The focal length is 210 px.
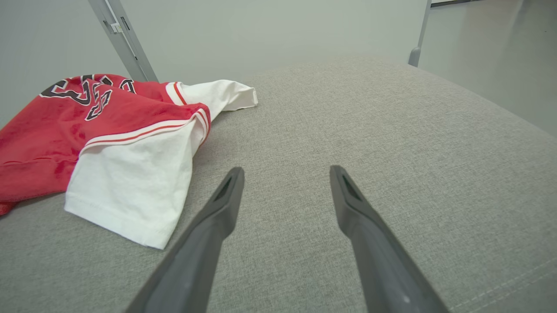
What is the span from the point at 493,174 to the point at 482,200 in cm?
3.9

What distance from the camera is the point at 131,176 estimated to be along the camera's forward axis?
208 millimetres

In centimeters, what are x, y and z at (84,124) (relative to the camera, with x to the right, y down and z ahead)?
(-23.9, -3.9, 25.8)

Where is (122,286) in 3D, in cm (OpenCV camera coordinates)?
(-12.0, 10.1, 16.0)

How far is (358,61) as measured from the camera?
439 mm

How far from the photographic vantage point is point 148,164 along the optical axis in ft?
0.685

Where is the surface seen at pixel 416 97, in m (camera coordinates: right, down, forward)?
(0.195, -0.082, 0.297)

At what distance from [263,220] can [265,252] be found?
0.087ft

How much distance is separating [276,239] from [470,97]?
337mm

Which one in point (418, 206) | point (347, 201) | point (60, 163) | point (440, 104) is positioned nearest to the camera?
point (347, 201)

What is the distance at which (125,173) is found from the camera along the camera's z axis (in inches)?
8.22

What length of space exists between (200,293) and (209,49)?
753 millimetres

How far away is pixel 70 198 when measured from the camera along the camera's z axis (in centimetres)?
19.5

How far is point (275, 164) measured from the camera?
0.226 metres

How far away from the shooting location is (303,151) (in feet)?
0.777

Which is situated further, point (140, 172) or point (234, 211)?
point (140, 172)

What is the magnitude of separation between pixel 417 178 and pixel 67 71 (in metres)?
0.928

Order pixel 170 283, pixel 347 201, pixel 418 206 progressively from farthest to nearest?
1. pixel 418 206
2. pixel 347 201
3. pixel 170 283

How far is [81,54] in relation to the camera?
61.0 cm

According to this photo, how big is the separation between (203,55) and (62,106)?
0.491 m

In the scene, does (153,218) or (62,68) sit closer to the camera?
(153,218)

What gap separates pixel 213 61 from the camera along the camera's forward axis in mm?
704

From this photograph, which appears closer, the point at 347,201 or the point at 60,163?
the point at 347,201
